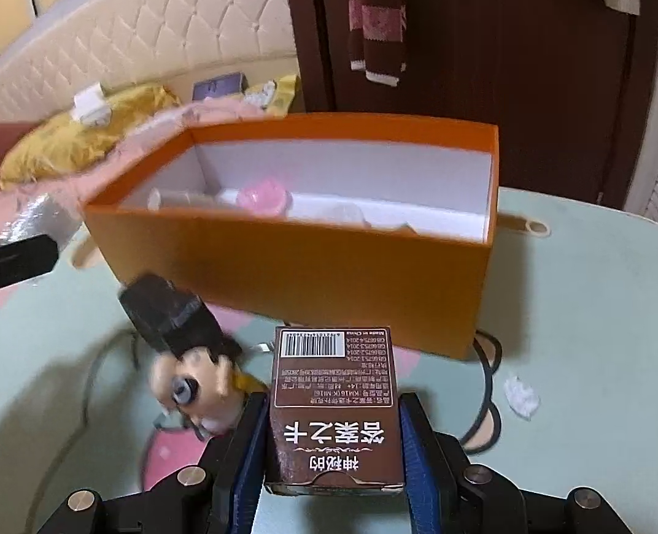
Give me the depth of the brown card box at (x=337, y=420). (in centimeters) Digits only.
10.3
What distance is the point at (x=440, y=145) from the camera at? (in centimeters) Digits only.
22.9
Can you estimate how far the small white scrap at (x=521, y=396) is from the cartoon figure keychain at (x=194, y=383)? (in centimeters) Digits only.
14.1
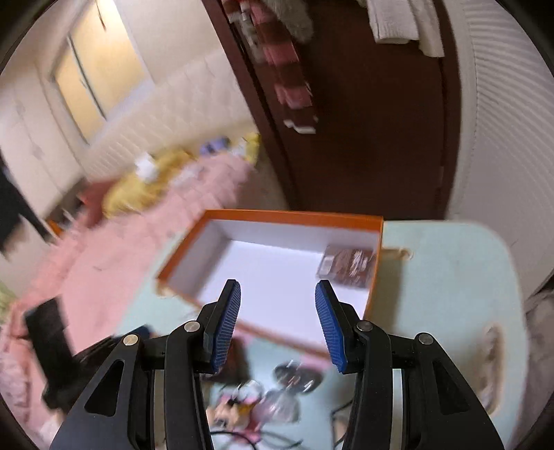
Give me the depth of the brown packet at (x=349, y=265). (in centimeters) Digits only.
21.0
What distance is the orange box at (x=294, y=215) from the camera at? (in centimeters) Digits only.
23.1
Can you estimate how far the brown packet at (x=349, y=265) is from the orange box at (x=294, y=215)? (in centimeters) Digits only.
8.0
